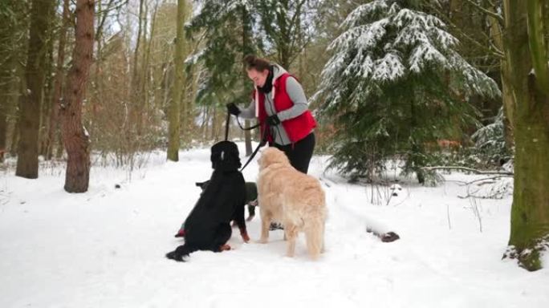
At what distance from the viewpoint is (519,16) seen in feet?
9.87

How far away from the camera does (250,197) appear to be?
216 inches

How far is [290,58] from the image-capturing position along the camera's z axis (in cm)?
1631

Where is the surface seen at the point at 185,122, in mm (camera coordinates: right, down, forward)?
(-5453, -1932, 23000)

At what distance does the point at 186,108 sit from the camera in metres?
25.0

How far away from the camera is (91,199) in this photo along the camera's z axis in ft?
22.7

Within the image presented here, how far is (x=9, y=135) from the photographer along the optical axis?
2067 centimetres

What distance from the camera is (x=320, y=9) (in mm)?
15805

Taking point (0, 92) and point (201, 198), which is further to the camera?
point (0, 92)

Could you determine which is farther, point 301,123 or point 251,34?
point 251,34

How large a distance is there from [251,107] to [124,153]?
7.15 m

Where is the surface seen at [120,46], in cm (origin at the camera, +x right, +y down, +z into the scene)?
(-713, -497, 1750)

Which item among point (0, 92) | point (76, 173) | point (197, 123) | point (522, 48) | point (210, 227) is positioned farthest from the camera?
point (197, 123)

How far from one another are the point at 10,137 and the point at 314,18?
17353 mm

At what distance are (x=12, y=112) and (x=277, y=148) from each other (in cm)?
1503

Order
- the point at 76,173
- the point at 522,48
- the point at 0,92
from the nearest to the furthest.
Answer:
the point at 522,48 → the point at 76,173 → the point at 0,92

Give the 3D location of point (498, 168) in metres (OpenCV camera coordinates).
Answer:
(5.17, 0.32, 8.70)

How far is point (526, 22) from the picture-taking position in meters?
2.97

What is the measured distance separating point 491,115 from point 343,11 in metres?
7.74

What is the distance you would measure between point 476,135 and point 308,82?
9.07 meters

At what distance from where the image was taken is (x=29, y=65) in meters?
9.56

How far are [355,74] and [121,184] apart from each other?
5.73m

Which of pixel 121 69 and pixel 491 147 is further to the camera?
pixel 121 69
